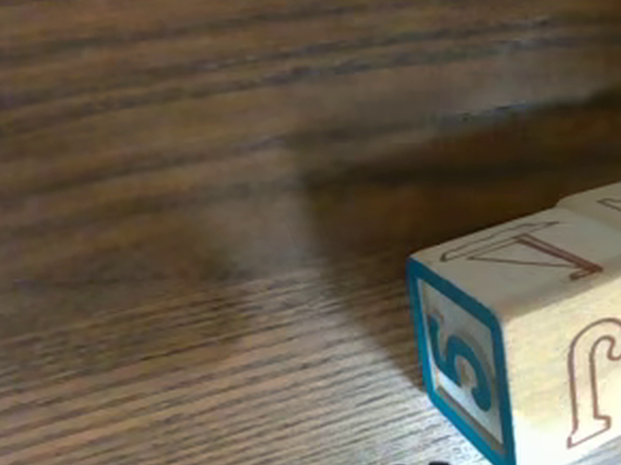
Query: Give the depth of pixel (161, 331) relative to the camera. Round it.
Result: 11 centimeters
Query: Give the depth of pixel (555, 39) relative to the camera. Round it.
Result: 11 centimeters
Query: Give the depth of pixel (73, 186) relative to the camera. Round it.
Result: 10 centimeters
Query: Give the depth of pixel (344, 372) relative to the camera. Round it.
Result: 12 centimeters
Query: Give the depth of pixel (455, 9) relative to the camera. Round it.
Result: 11 centimeters
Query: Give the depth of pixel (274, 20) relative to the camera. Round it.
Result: 10 centimeters
